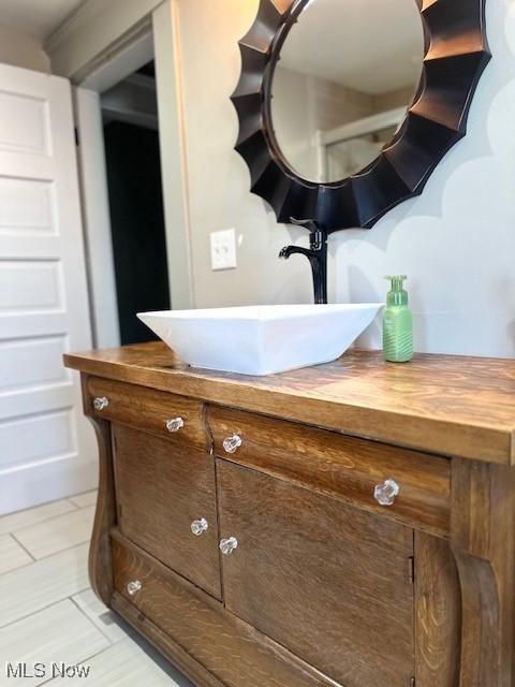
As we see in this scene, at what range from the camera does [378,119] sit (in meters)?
1.17

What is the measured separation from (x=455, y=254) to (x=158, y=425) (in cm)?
76

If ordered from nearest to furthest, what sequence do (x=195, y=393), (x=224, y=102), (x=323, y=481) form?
(x=323, y=481), (x=195, y=393), (x=224, y=102)

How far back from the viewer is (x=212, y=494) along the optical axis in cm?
103

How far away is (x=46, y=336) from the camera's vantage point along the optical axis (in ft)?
7.57

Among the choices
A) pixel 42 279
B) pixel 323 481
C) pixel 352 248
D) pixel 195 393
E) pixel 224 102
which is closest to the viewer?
pixel 323 481

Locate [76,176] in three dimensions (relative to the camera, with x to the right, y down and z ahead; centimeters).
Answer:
(-88, -81, 237)

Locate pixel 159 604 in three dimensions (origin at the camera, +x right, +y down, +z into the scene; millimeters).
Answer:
(-249, 662, 1239)

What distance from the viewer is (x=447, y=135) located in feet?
3.40

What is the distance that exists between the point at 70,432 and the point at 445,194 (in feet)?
6.72

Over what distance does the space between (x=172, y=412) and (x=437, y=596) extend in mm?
611

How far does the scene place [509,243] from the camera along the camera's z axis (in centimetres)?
99

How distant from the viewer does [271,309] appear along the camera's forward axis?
1152mm

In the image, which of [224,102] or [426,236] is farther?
[224,102]

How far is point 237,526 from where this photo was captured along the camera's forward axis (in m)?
0.98

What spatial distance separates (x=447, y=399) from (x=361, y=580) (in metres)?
0.33

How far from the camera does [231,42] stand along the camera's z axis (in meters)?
1.51

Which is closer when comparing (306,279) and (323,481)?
(323,481)

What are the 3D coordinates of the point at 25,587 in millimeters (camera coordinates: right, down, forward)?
(-796, 837, 1676)

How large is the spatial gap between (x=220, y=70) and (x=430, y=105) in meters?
0.79

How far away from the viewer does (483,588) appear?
2.10 feet

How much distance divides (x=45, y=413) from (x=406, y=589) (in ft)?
6.64

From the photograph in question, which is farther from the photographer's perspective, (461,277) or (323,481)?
(461,277)
